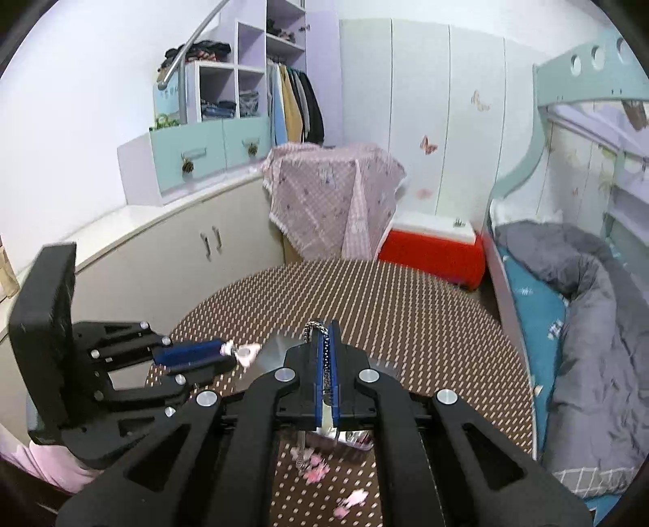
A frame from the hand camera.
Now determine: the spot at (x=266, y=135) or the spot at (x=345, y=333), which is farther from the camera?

the spot at (x=266, y=135)

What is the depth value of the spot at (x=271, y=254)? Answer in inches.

53.6 inches

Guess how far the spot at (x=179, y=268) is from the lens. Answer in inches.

31.8 inches

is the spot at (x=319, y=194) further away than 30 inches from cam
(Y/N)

Y

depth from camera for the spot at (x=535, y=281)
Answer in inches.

33.9 inches

